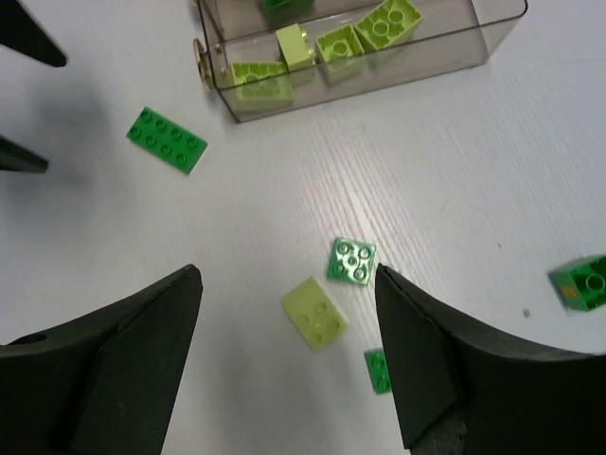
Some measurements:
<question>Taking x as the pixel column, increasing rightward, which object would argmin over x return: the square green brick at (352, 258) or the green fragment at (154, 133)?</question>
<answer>the green fragment</answer>
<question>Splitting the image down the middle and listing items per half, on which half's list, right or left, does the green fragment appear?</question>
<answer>left</answer>
